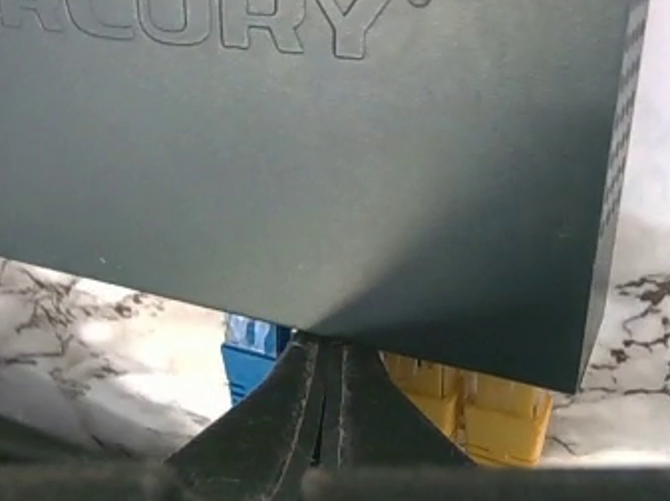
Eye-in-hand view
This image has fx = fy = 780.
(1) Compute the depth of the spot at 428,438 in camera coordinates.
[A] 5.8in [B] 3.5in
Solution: [B] 3.5in
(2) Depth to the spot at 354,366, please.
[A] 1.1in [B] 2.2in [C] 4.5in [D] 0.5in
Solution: [C] 4.5in
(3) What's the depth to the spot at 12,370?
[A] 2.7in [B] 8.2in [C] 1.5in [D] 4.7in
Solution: [B] 8.2in
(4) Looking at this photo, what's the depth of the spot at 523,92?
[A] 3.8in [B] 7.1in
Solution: [A] 3.8in
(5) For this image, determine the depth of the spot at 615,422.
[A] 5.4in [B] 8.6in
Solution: [A] 5.4in
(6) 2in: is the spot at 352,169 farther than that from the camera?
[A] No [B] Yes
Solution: [B] Yes
